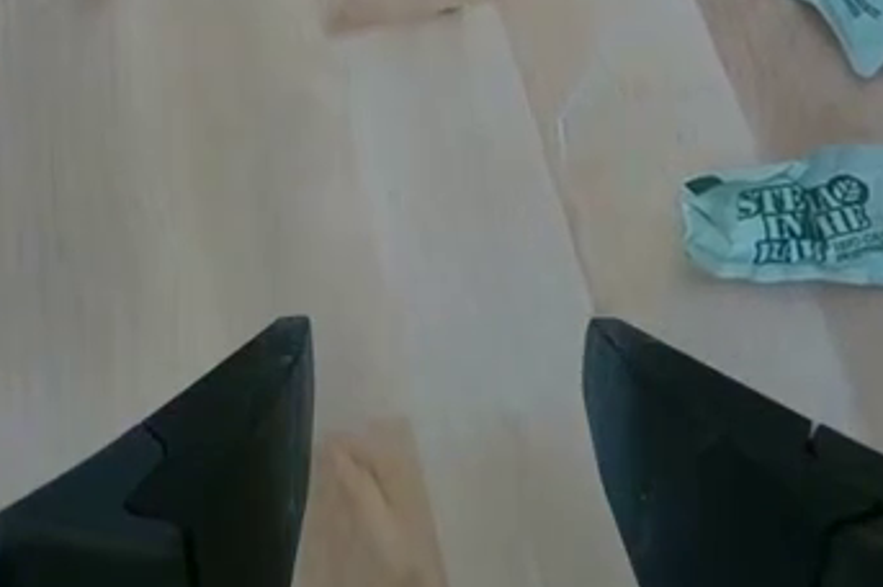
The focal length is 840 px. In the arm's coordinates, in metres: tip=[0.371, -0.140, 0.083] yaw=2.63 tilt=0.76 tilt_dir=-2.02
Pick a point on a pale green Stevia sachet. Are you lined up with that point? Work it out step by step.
Pale green Stevia sachet: pixel (822, 217)
Where the gripper would land if lowered straight down: (445, 434)
Offset right in the image ≈ 0.081 m
Offset up in the image ≈ 0.042 m
Image right, in the arm's axes = (cos(yaw), sin(yaw)) = (cos(2.63), sin(2.63)) = (-0.872, 0.490)
Image up, in the arm's axes = (-sin(yaw), cos(yaw)) = (-0.490, -0.872)
Move = offset right × image right + offset up × image up = 0.081 × (-0.872, 0.490) + 0.042 × (-0.490, -0.872) = (-0.091, 0.003) m
New position = tip + move = (0.371, -0.140) + (-0.091, 0.003) = (0.280, -0.137) m
Distance to move = √((-0.091)² + 0.003²) = 0.091 m
Lined up (within 0.02 m)? 0.091 ≥ 0.02, so no
